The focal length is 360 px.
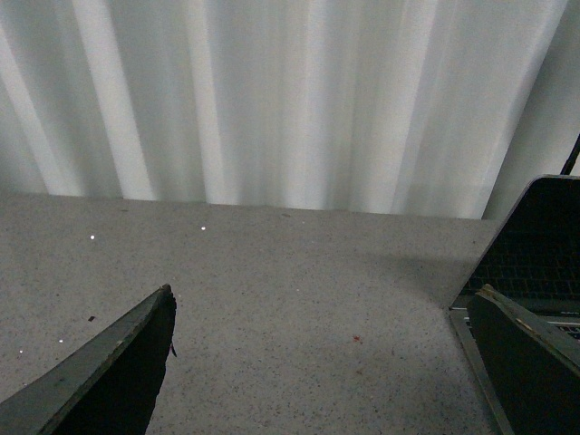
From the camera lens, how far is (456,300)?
17.20 inches

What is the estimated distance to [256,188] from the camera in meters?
0.648

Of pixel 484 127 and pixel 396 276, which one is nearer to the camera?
pixel 396 276

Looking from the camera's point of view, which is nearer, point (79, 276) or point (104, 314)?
point (104, 314)

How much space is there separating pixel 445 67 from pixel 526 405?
0.549 m

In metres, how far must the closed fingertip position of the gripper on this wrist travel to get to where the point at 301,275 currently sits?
0.398

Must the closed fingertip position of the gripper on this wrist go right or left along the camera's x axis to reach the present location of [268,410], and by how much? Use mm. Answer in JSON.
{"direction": "left", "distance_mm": 28}

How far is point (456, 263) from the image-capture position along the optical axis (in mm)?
537

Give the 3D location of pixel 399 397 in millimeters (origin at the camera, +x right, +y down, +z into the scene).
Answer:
(105, 167, 344)

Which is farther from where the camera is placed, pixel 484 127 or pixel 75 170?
pixel 75 170

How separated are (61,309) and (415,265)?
0.467 m

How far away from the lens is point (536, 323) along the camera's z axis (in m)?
0.083

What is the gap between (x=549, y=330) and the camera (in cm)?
8.1

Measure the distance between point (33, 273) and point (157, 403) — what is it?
0.919 feet

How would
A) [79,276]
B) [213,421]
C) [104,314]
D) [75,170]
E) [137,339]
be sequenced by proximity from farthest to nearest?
1. [75,170]
2. [79,276]
3. [104,314]
4. [213,421]
5. [137,339]

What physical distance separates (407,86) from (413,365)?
0.383 metres

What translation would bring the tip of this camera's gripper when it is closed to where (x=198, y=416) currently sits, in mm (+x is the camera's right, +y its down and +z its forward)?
(-90, 152, 219)

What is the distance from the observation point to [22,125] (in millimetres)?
588

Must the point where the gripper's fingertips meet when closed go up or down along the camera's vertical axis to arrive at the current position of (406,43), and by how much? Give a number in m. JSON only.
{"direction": "up", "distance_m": 0.270}

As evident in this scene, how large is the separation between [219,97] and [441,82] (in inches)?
13.17

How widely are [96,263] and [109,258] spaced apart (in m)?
0.017

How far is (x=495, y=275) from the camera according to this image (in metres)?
0.394

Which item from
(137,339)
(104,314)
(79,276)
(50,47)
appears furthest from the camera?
(50,47)

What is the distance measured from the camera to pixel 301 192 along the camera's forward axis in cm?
63.5

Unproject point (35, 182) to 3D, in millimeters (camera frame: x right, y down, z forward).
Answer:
(-468, -74, 661)

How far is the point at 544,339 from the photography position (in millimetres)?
78

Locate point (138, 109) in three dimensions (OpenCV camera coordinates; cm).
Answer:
(-23.8, -17.9, 56.6)
